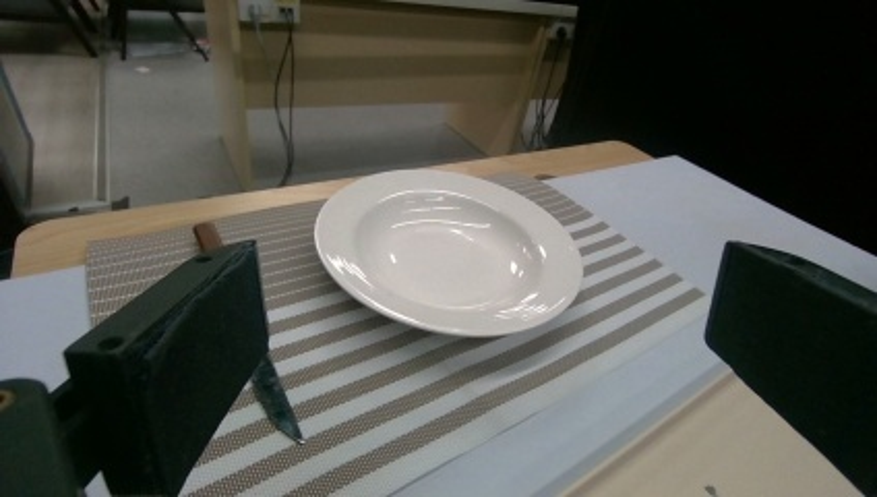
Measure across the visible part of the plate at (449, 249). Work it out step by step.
True span ≈ 20.7 cm
Edges: (316, 220), (579, 285)
Span in pixels = √((579 - 316)² + (285 - 220)²) = 271 px
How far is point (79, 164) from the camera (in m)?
1.691
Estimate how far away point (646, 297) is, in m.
0.397
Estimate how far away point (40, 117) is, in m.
1.936
